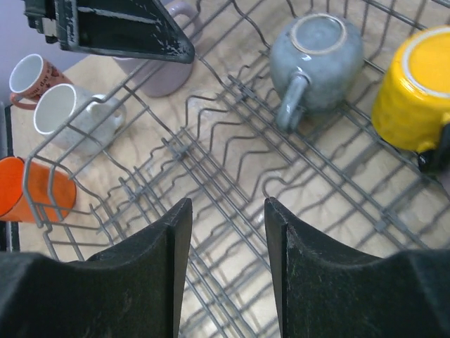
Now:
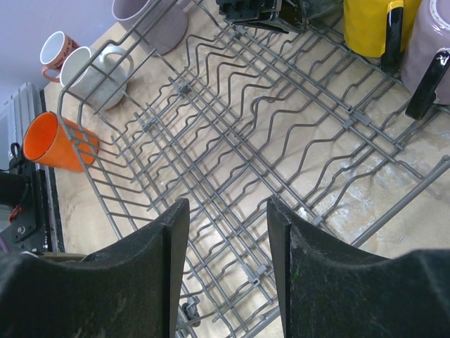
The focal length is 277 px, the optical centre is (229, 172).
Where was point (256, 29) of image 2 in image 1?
[268, 94]
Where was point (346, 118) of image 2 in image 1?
[377, 218]
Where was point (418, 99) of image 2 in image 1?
out of view
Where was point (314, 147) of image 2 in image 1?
hidden
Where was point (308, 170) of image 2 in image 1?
hidden
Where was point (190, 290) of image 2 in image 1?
out of view
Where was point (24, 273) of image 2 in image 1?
on the gripper
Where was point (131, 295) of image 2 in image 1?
on the gripper
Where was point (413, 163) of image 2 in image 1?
out of view
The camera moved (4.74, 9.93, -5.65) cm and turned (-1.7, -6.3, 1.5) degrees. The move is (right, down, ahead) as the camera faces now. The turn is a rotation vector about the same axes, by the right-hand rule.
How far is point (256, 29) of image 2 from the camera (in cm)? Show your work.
In image 1: (268, 94)
Lens distortion: small
Without the rotation = (268, 94) rotated by (1.7, 6.3, -1.5) degrees = (298, 82)
Parallax in y = 82 - 29 = 53 px
Pixels from centre = 82 - 172 = -90 px
Depth = (focal length * move down - pixels from centre * move ahead) / parallax = (277 * 9.93 - (-90) * (-5.65)) / 53 = (2750.61 - 508.5) / 53 = 2242.11 / 53 = 42.3 cm
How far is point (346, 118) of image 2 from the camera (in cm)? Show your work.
In image 1: (377, 218)
Lens distortion: small
Without the rotation = (377, 218) rotated by (1.7, 6.3, -1.5) degrees = (419, 208)
Parallax in y = 208 - 118 = 90 px
Pixels from centre = 208 - 172 = 36 px
Depth = (focal length * move down - pixels from centre * move ahead) / parallax = (277 * 9.93 - 36 * (-5.65)) / 90 = (2750.61 - (-203.4)) / 90 = 2954.01 / 90 = 32.8 cm
